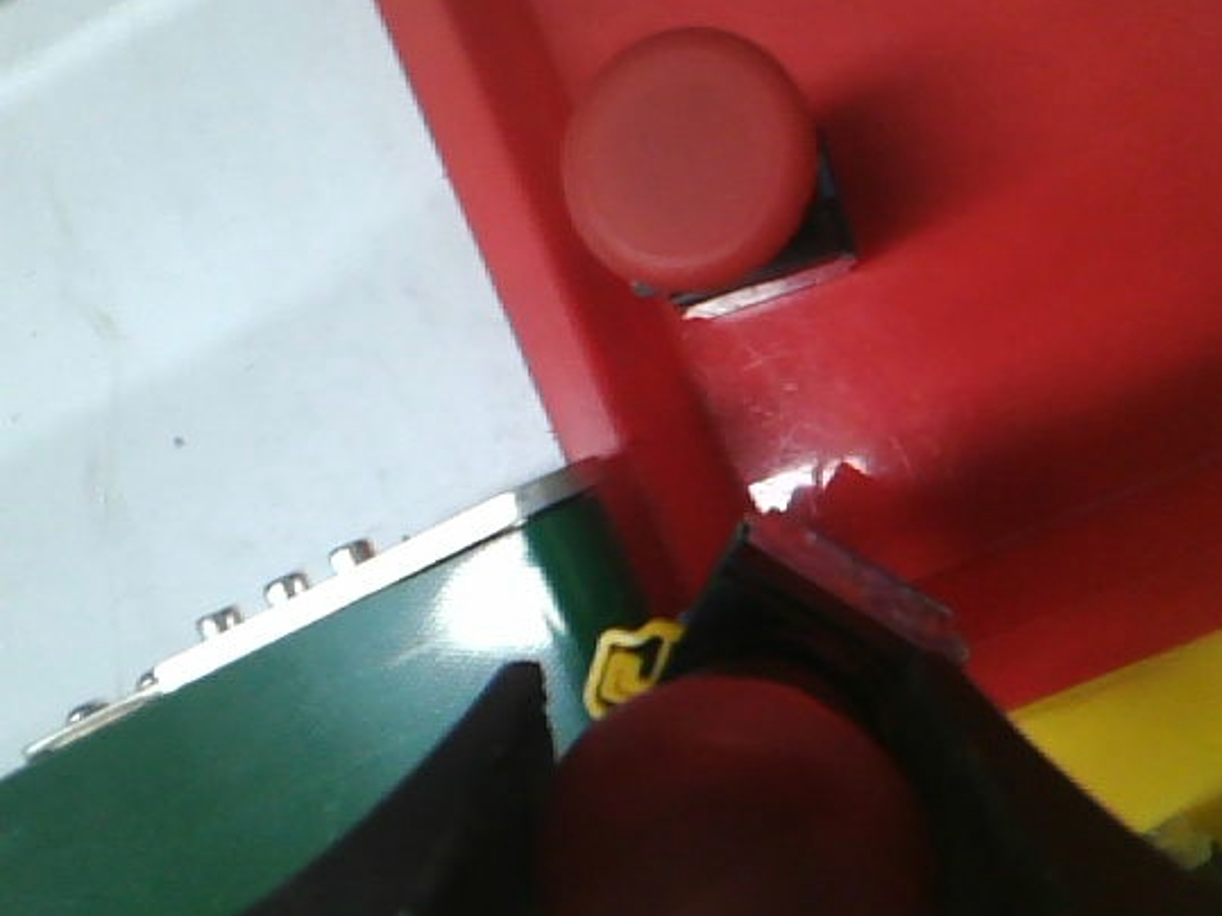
the red button at (692,137) span across: 38 millimeters
closer to camera (the red button at (692,137) vs the red tray): the red button
est. distance the red button at (692,137) to the red tray at (1121,388): 109 millimeters
